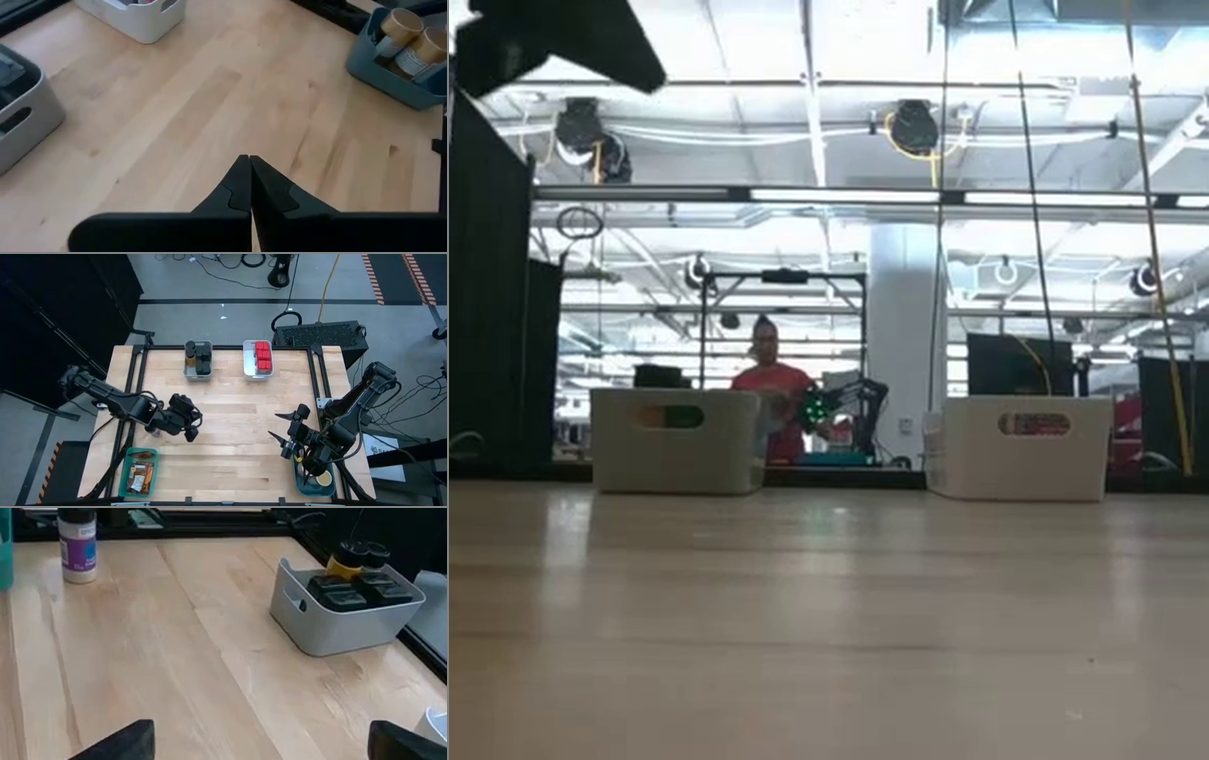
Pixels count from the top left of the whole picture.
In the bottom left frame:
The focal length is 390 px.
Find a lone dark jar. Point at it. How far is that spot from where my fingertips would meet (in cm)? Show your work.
Where the fingertips would meet: pixel (263, 733), depth ≈ 10.9 cm
Lone dark jar: pixel (79, 537), depth ≈ 51.1 cm
Forward = object depth - fingertip depth = 51.1 - 10.9 = 40.2 cm
Right of the fingertips ≈ -20.4 cm
Down from the fingertips ≈ -19.0 cm
Distance = √(forward² + right² + down²) = √(40.2² + (-20.4)² + (-19.0)²) = 48.9 cm
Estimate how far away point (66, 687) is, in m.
0.42
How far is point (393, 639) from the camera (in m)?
0.60
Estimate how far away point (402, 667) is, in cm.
56.2
